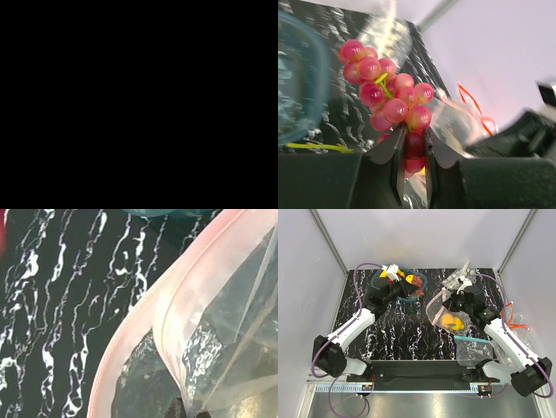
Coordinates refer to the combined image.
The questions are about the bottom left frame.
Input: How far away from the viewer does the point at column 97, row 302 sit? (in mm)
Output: around 507 mm
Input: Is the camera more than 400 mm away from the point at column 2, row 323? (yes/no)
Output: yes
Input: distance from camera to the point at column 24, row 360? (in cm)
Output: around 56.3 cm
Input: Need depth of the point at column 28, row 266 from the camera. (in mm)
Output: around 597 mm
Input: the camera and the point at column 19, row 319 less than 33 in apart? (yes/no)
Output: yes
